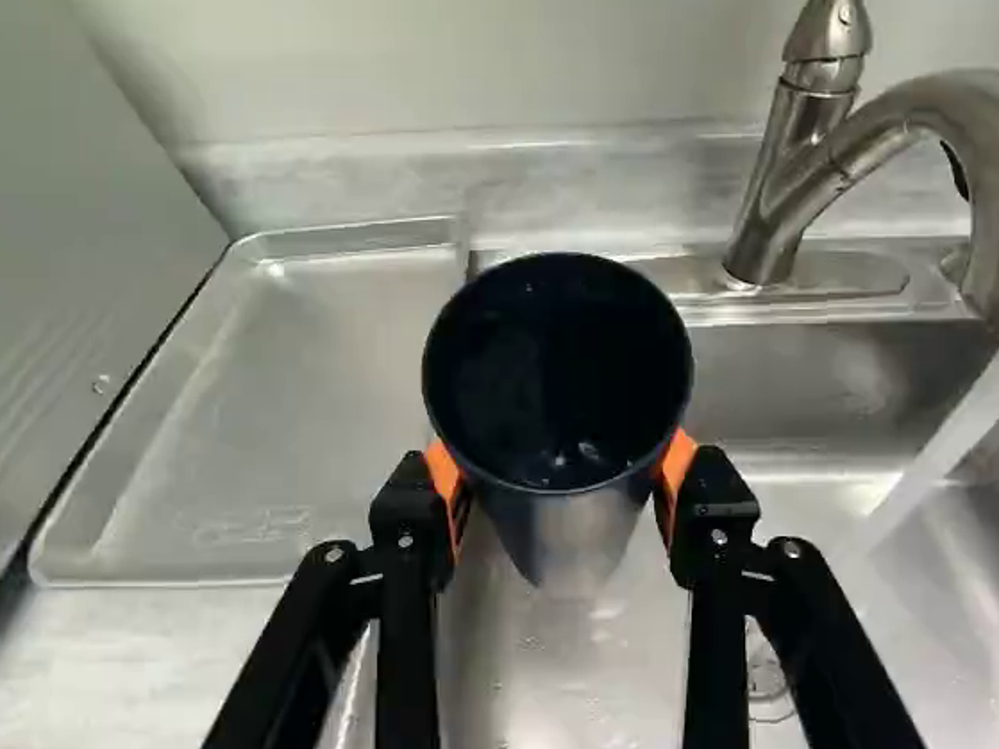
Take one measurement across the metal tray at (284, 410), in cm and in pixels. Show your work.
Real size ≈ 32.6 cm
Edge pixels: (170, 582), (412, 219)
Size in pixels = √((412 - 170)² + (582 - 219)²) = 436 px
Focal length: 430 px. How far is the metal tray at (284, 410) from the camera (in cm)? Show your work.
Depth = focal length × real size / size in pixels = 430 × 32.6 / 436 = 32.2 cm
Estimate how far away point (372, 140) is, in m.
0.39
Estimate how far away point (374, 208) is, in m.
0.41
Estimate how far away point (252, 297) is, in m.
0.40
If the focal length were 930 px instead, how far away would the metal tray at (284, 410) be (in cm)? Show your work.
Depth = focal length × real size / size in pixels = 930 × 32.6 / 436 = 69.5 cm
